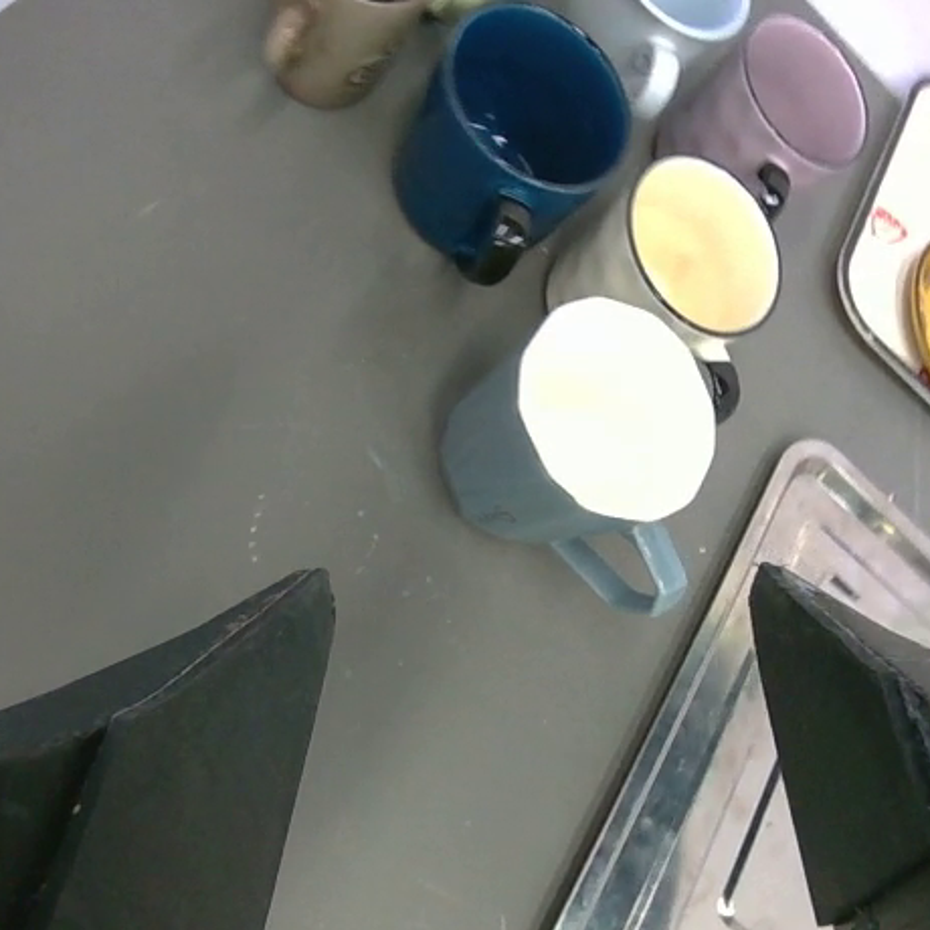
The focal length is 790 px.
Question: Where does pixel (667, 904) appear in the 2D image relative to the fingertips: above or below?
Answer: below

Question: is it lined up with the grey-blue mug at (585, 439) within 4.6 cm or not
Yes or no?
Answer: no

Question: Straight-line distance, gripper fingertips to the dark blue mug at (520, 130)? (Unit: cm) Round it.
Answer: about 32 cm

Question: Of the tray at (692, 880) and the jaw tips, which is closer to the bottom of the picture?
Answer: the tray at (692, 880)

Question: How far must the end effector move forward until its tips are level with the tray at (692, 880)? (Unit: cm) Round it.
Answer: about 2 cm

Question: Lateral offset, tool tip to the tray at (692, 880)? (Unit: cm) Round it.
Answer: right 8 cm

